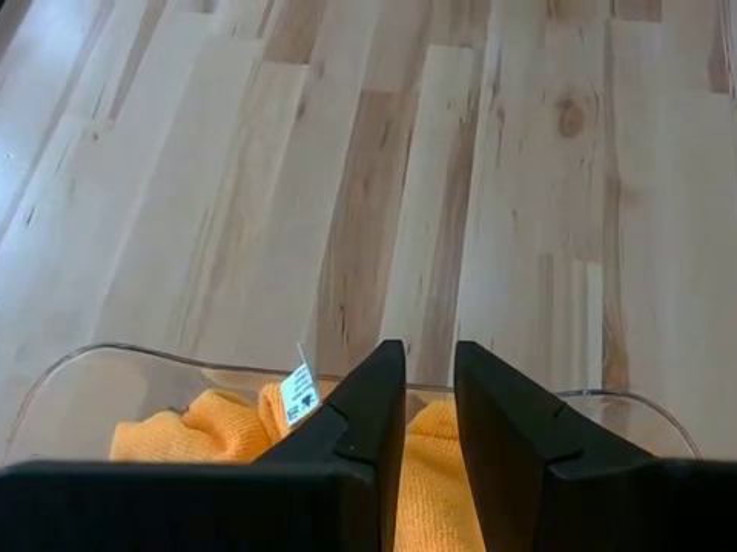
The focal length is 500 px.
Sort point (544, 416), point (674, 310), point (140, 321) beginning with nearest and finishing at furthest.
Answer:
point (544, 416)
point (674, 310)
point (140, 321)

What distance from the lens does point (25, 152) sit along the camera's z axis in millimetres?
375

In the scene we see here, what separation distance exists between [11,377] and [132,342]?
7.6 cm

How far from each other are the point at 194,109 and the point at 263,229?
0.12 meters

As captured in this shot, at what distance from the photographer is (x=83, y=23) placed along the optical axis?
41.9 centimetres

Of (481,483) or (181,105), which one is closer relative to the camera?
(481,483)

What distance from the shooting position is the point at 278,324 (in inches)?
12.23

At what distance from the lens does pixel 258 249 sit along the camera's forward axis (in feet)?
1.08

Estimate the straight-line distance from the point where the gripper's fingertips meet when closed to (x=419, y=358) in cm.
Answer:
19.0

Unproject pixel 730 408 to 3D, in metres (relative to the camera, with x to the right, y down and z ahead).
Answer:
(0.205, 0.075, 0.270)

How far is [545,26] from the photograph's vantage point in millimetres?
381

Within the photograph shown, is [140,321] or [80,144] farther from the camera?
[80,144]

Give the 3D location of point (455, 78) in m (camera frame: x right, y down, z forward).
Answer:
(0.065, -0.147, 0.370)

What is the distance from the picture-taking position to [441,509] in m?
0.19

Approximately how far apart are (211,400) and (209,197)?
167mm

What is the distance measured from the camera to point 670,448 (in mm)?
265

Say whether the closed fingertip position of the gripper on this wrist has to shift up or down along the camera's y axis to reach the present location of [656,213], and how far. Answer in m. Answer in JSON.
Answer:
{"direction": "up", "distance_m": 0.061}

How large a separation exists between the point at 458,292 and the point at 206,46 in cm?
28.2

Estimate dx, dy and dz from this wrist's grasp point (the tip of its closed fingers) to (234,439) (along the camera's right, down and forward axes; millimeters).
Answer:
(-72, 50, 106)

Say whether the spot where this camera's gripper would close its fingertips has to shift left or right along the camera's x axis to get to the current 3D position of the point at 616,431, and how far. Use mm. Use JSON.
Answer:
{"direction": "right", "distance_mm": 124}

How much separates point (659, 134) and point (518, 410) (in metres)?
0.34

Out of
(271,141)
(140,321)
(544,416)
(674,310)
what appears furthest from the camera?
(271,141)

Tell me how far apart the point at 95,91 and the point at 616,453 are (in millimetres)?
443

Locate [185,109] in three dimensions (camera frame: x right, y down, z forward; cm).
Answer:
(-13.7, -12.5, 37.9)

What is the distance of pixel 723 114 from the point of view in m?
0.34

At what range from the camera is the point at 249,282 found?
0.32 m

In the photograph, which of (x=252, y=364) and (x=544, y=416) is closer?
(x=544, y=416)
